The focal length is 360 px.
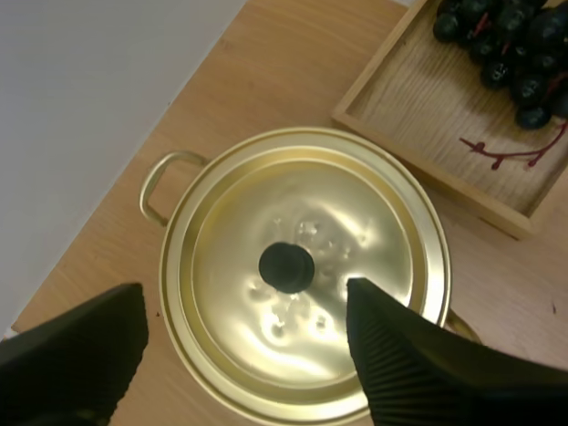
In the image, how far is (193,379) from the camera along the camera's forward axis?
282 mm

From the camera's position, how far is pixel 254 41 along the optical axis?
329 mm

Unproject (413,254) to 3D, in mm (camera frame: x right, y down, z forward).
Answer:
(72, 23, 195)

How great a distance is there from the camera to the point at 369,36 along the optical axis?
0.30 meters

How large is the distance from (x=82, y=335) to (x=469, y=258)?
24.6cm

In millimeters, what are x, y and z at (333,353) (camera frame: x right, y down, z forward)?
(27, 78, 196)

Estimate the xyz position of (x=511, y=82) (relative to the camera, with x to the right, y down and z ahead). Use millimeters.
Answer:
(153, -88, 236)

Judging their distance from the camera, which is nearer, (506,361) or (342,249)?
(506,361)

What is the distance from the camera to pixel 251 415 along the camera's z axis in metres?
0.20

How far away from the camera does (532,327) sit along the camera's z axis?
23.3 centimetres

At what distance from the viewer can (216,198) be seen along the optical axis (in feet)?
0.75

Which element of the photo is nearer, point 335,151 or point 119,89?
point 335,151

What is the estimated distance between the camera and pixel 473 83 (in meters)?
0.26

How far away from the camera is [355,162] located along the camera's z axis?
21.1 cm

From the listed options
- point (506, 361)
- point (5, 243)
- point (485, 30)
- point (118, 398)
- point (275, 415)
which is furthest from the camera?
point (5, 243)

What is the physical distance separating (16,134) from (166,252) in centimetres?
13.2

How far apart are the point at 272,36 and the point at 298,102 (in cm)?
7.4

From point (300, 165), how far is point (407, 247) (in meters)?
0.08

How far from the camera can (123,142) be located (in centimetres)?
31.8

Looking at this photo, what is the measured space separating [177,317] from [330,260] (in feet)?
0.33

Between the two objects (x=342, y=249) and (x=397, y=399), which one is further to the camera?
(x=342, y=249)

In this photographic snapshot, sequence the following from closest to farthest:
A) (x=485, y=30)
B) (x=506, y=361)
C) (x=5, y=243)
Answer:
(x=506, y=361) → (x=485, y=30) → (x=5, y=243)

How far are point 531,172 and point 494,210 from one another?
45mm
